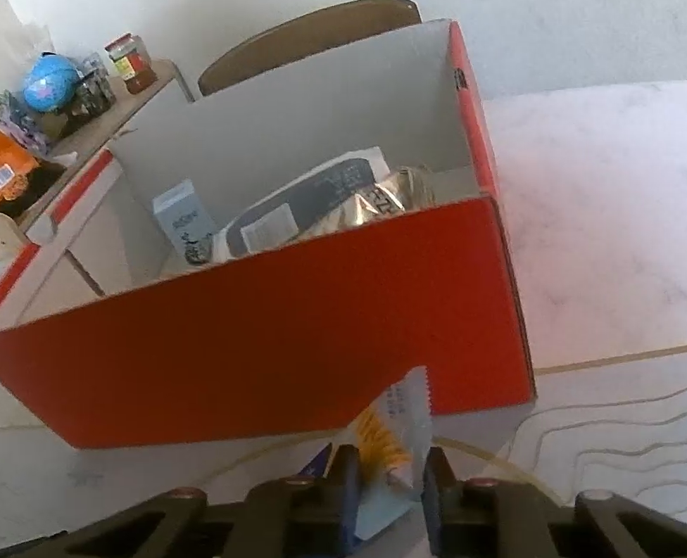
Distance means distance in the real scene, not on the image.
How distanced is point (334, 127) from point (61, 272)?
0.21 meters

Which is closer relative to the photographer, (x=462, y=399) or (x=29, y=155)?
(x=462, y=399)

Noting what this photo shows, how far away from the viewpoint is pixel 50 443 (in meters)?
0.31

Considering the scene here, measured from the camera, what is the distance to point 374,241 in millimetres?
151

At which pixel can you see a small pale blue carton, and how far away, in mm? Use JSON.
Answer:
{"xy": [186, 227], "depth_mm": 329}

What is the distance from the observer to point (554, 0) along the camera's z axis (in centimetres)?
87.5

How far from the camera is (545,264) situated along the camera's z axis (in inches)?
10.40

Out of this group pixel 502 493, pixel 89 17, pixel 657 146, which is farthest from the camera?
pixel 89 17

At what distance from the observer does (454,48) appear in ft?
0.85

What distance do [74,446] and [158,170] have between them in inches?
8.42

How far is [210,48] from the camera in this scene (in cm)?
106.3

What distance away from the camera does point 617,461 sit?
17.2cm

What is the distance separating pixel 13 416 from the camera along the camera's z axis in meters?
0.36

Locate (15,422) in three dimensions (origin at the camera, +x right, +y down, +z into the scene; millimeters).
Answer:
(-267, 106, 350)

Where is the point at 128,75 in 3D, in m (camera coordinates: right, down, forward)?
(-0.482, -0.459, 1.039)

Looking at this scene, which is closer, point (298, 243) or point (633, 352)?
point (298, 243)

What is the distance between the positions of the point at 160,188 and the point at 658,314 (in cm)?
35.9
